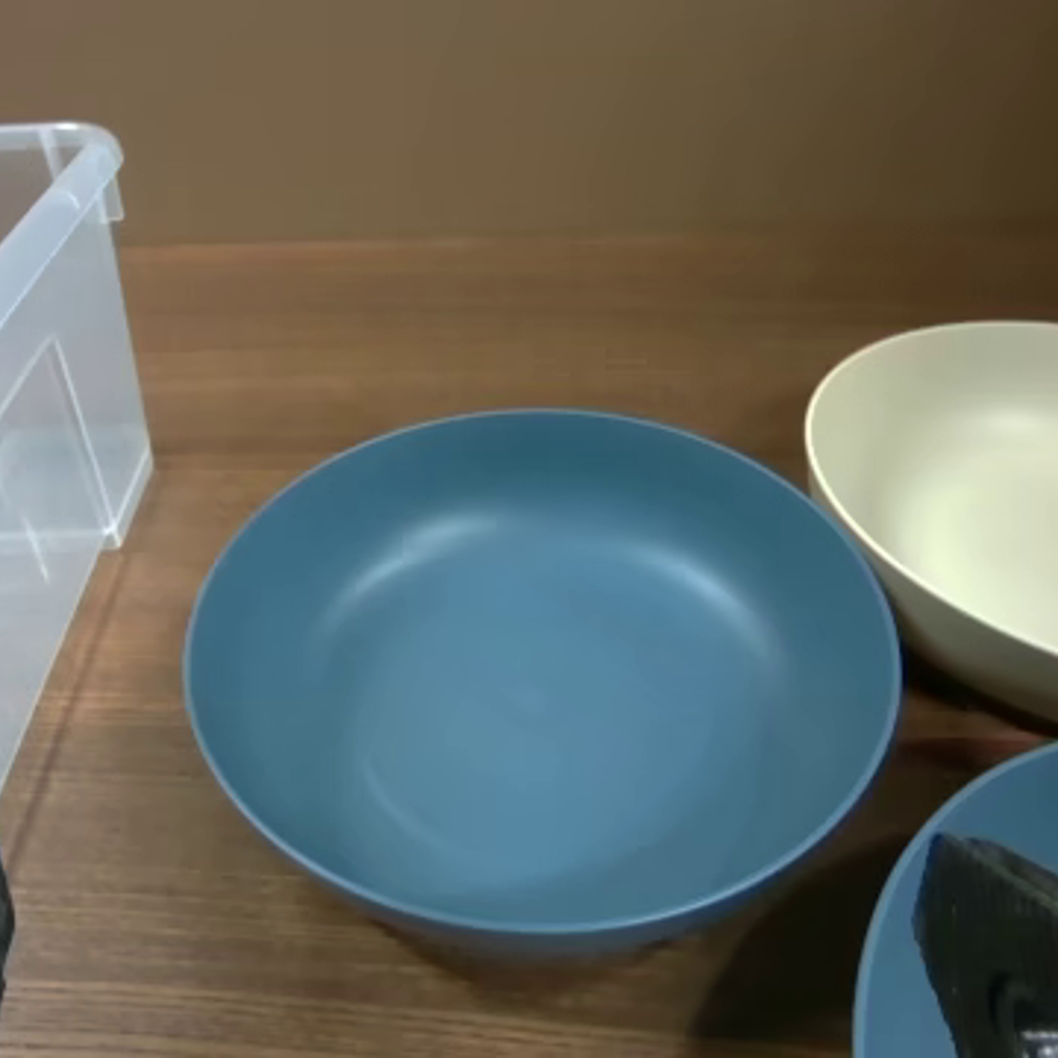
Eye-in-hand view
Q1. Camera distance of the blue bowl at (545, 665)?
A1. 0.314 m

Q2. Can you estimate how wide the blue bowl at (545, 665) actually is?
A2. 0.189 m

